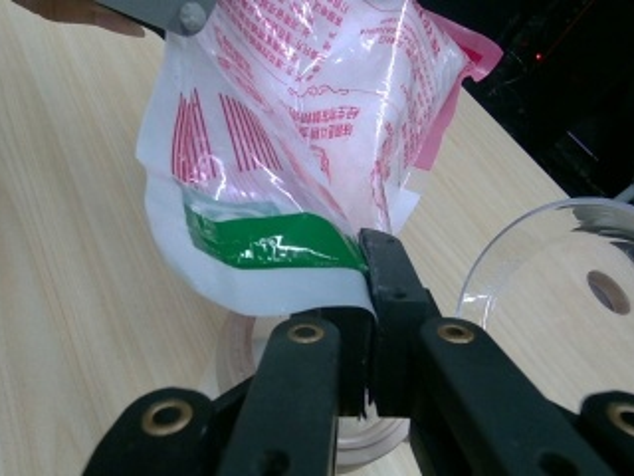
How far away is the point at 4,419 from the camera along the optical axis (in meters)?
0.187

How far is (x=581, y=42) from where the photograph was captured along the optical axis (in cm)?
161.5

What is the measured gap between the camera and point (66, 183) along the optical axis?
0.877 ft

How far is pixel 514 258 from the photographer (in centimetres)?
16.4

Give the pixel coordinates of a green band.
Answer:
(276, 240)

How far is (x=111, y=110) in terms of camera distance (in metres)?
0.318

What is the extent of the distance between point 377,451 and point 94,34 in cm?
38.8

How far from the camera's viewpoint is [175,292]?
0.251 meters

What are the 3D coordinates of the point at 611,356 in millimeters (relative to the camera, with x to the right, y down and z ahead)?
(248, 99, 360)

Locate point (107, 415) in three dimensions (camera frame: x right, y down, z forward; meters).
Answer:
(-0.098, 0.083, 0.202)

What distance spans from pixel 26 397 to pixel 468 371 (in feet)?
0.685

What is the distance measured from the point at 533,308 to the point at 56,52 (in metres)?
0.436

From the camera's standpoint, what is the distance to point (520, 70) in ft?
6.003

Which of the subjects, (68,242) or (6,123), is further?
(6,123)

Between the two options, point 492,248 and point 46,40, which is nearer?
point 492,248

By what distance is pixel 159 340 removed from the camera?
9.10 inches

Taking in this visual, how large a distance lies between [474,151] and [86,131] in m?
0.386

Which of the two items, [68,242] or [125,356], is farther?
[68,242]
